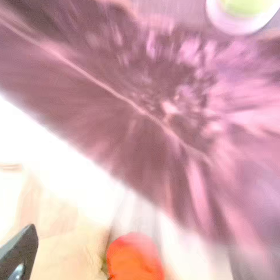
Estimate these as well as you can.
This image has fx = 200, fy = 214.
To center the tomato at (134, 270) on the tool axis, the gripper moves 0.7cm right and 13.3cm down.
In the gripper's forward direction, the gap from the tips to the tomato at (134, 270) measures 5.8cm.
